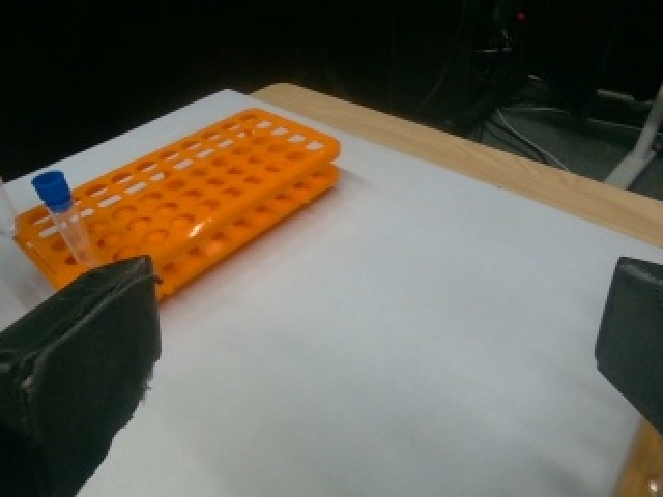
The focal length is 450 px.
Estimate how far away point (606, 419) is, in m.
0.243
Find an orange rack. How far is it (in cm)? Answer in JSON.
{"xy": [187, 201], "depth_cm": 33.6}
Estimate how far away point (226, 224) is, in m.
0.331
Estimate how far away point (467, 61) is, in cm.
152.3
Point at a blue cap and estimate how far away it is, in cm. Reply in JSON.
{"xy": [52, 187], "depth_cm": 24.0}
